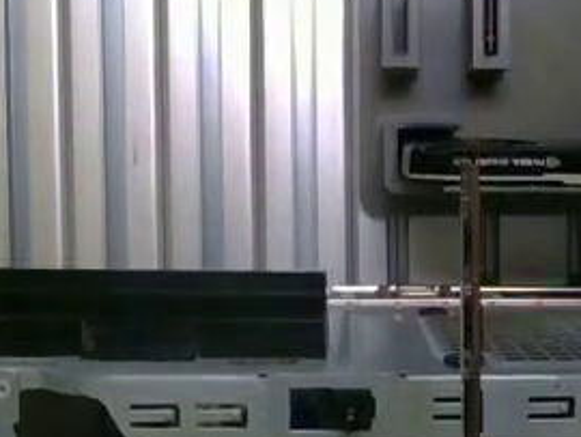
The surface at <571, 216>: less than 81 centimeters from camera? yes
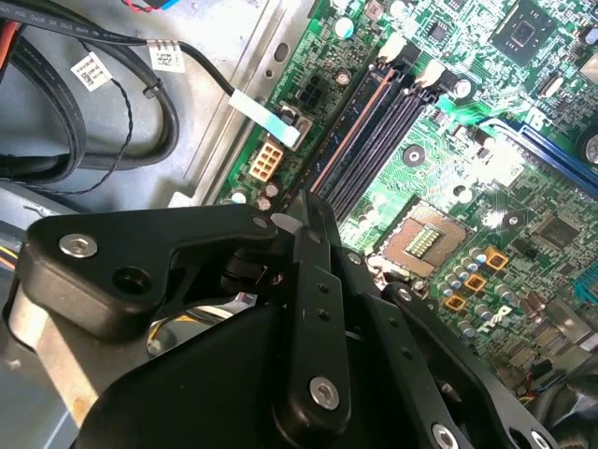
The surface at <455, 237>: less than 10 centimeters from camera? no
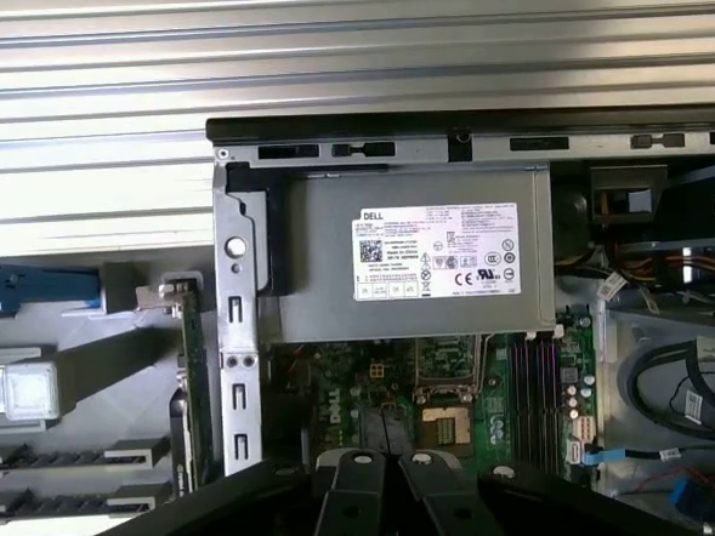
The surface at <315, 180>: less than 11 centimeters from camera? no
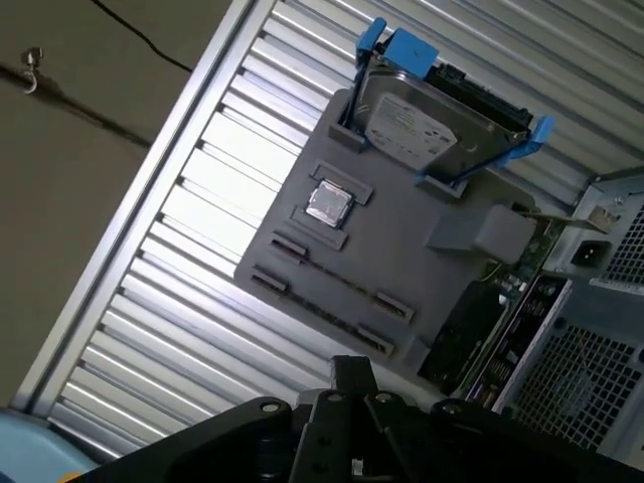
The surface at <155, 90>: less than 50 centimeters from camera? no
